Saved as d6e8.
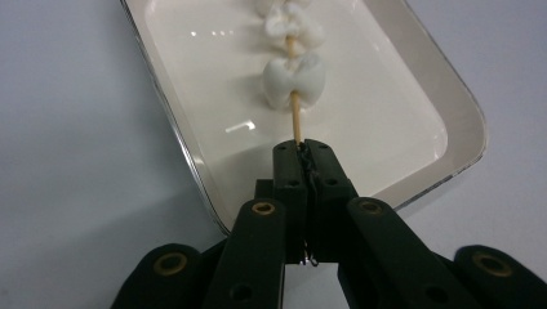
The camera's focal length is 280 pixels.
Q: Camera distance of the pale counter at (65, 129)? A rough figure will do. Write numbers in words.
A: Ten centimetres.
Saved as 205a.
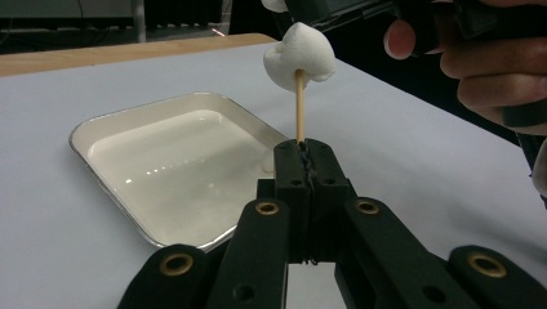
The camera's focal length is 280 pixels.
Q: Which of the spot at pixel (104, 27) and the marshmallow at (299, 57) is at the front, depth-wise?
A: The marshmallow at (299, 57).
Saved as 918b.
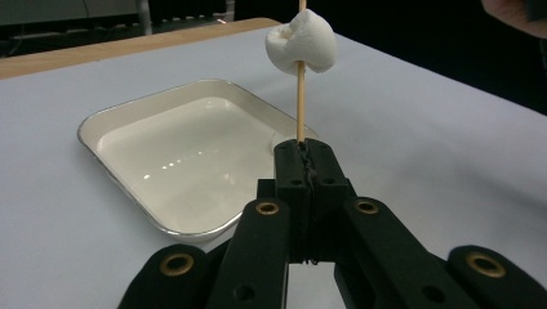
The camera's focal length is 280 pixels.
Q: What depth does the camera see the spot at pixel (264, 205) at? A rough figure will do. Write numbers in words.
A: Eight centimetres.
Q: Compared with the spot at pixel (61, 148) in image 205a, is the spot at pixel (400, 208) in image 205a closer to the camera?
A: Nope.
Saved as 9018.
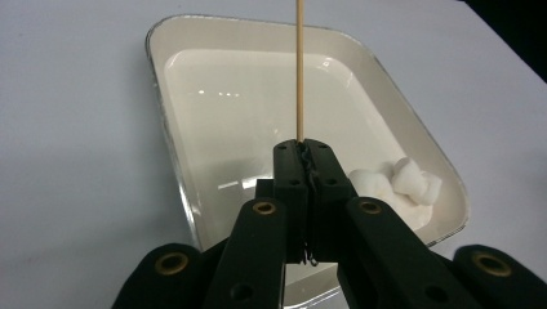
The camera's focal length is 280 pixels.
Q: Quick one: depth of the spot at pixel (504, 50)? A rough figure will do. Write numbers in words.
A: Thirty-seven centimetres.
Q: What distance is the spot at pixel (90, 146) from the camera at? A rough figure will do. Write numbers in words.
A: Twelve centimetres.
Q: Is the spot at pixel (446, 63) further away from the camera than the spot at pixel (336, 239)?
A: Yep.
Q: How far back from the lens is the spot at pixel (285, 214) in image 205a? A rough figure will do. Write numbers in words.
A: Seven centimetres.
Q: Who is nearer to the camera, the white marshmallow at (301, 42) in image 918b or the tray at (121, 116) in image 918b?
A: The white marshmallow.
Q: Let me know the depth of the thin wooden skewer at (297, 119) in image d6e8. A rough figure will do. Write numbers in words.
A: Eleven centimetres.
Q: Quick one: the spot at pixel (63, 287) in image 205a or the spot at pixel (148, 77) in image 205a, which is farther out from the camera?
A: The spot at pixel (148, 77) in image 205a.
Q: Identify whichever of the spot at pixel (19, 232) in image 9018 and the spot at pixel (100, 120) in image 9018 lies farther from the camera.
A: The spot at pixel (100, 120) in image 9018.
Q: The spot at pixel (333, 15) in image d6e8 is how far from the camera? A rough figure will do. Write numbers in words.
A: Seventeen centimetres.
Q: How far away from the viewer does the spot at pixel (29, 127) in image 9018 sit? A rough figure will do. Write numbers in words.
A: Eleven centimetres.
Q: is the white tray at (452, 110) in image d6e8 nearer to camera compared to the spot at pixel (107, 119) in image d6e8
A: Nope.
